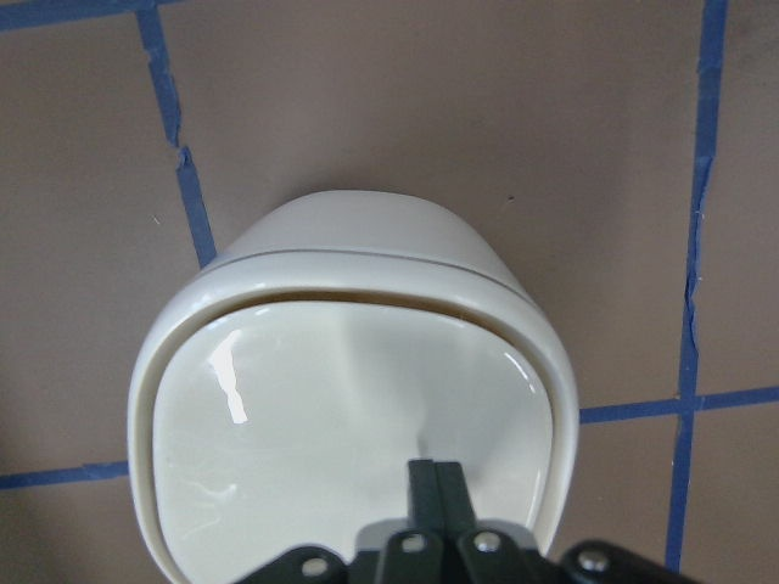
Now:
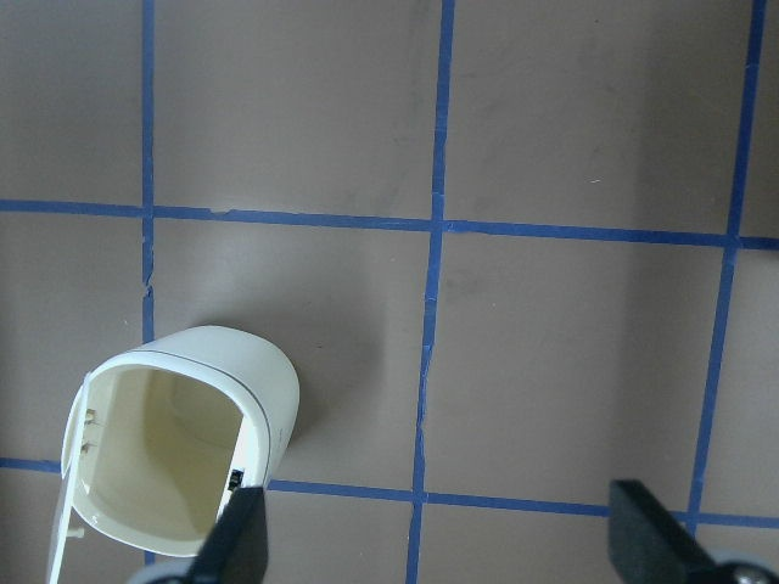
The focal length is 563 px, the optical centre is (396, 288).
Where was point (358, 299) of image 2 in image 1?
[573, 94]
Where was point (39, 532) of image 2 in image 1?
[111, 560]
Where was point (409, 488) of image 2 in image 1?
[673, 395]
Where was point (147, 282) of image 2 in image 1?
[178, 140]
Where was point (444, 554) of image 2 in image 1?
[728, 475]
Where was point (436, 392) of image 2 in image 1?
[718, 236]
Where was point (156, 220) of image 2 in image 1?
[163, 11]
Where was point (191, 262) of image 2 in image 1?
[250, 82]
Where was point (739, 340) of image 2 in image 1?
out of view
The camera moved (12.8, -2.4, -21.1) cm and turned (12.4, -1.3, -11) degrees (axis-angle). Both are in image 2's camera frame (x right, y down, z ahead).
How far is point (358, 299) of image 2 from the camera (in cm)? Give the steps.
Same point in image 1: (573, 94)
Lens distortion: small
Corrected for the turn = (573, 94) rotated by (-12.4, 1.3, 11) degrees = (601, 258)
Shift in x = 601 - 358 = 243 px
Pixels from centre = 601 - 396 = 205 px
Depth = (focal length * move right - pixels from centre * move ahead) / shift = (563 * 12.8 - 205 * (-21.1)) / 243 = (7206.4 - (-4325.5)) / 243 = 11531.9 / 243 = 47.5 cm
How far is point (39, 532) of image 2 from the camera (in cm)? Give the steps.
Same point in image 1: (111, 560)
Lens distortion: small
Corrected for the turn = (111, 560) rotated by (-12.4, 1.3, 11) degrees = (27, 655)
Shift in y = 655 - 532 = 123 px
Pixels from centre = 655 - 288 = 367 px
Depth = (focal length * move down - pixels from centre * move ahead) / shift = (563 * (-2.4) - 367 * (-21.1)) / 123 = (-1351.2 - (-7743.7)) / 123 = 6392.5 / 123 = 52.0 cm
